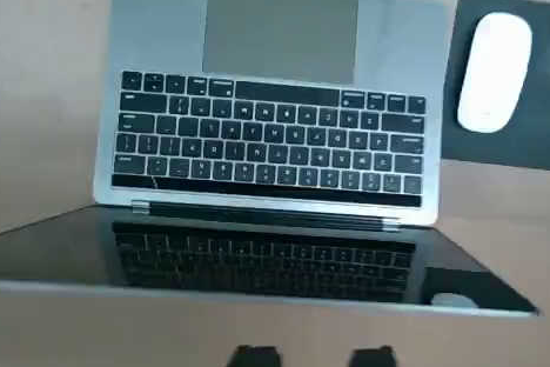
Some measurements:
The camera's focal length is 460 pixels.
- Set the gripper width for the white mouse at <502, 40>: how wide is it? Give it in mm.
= 59
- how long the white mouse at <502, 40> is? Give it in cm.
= 11
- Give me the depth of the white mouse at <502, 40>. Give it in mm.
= 431
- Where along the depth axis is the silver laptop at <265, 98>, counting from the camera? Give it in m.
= 0.41
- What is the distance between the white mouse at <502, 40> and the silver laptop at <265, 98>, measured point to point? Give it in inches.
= 9
